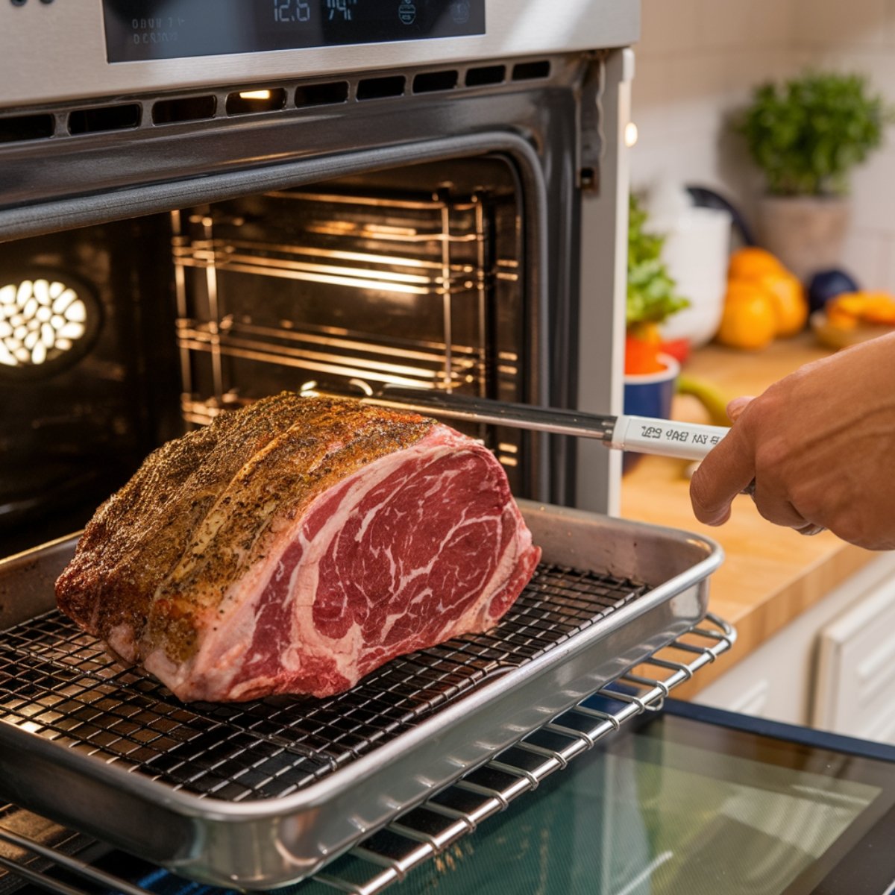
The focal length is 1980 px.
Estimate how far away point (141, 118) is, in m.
0.991
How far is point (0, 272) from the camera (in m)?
1.213
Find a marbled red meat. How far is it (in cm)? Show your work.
Pixel: (300, 550)
Edge pixels: (57, 590), (518, 511)
Size in pixels = √((518 - 57)² + (590 - 511)²) = 468 px
True size ≈ 25.7 cm
Distance from the camera = focal length · true size / size in pixels = 1980 · 25.7 / 468 = 108.7 cm
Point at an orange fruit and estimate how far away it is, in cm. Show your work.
Pixel: (747, 316)
Edge pixels: (746, 347), (749, 280)
Size in pixels = √((749 - 746)² + (347 - 280)²) = 67 px
True size ≈ 6.9 cm
Distance from the camera = focal length · true size / size in pixels = 1980 · 6.9 / 67 = 203.9 cm
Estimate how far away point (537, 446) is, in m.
1.233
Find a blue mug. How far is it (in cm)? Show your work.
Pixel: (649, 397)
Edge pixels: (622, 470), (667, 354)
Size in pixels = √((667 - 622)² + (470 - 354)²) = 124 px
True size ≈ 10.4 cm
Distance from the camera = focal length · true size / size in pixels = 1980 · 10.4 / 124 = 166.1 cm
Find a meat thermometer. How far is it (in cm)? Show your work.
Pixel: (564, 424)
Edge pixels: (361, 399), (723, 437)
Size in pixels = √((723 - 361)² + (437 - 399)²) = 364 px
True size ≈ 20.5 cm
Distance from the camera = focal length · true size / size in pixels = 1980 · 20.5 / 364 = 111.5 cm
